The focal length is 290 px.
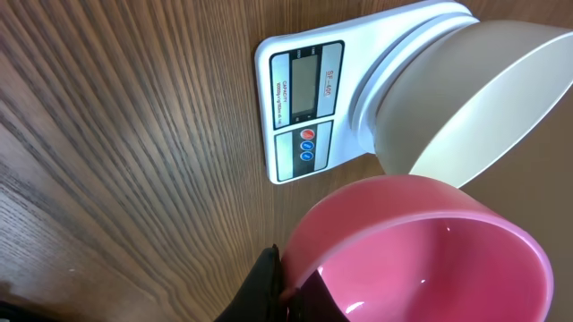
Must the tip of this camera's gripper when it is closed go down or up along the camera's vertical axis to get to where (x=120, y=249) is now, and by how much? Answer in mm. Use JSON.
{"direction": "down", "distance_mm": 53}

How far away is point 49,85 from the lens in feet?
0.52

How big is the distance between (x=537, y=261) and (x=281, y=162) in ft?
0.69

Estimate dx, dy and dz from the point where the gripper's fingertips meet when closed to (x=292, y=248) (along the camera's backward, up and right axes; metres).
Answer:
(0.011, 0.009, 0.002)

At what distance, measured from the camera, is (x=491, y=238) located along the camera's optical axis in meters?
0.09

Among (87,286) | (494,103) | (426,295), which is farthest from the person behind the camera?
(87,286)

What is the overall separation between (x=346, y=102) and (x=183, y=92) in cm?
13.0

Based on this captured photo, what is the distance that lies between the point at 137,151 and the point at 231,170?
8.7 centimetres

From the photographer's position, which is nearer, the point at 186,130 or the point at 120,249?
the point at 186,130

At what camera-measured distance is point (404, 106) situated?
0.21m

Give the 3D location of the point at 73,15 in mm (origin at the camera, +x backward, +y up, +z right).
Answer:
(-143, 73, -106)

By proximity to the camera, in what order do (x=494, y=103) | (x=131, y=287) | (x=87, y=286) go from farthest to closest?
(x=131, y=287) → (x=87, y=286) → (x=494, y=103)

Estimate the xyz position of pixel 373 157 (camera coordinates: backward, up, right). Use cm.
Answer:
(-39.1, 0.5, 11.7)

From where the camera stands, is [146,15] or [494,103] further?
[494,103]

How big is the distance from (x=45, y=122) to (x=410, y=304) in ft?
0.72

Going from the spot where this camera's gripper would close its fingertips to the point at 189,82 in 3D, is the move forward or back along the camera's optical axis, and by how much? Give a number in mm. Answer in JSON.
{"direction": "forward", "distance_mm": 101}

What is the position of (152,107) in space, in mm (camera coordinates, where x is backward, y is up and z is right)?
(-196, 37, -91)

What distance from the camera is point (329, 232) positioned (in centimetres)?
7.6

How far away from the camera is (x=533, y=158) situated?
0.51 meters

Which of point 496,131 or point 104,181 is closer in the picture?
point 104,181

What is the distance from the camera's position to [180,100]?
0.20 m

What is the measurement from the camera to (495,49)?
0.17 meters

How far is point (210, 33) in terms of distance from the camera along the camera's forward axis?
0.18 m

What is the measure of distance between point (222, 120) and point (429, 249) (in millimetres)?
172

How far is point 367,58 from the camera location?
223mm

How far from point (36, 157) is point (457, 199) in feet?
0.76

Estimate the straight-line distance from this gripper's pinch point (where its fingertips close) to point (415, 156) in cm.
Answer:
13.6
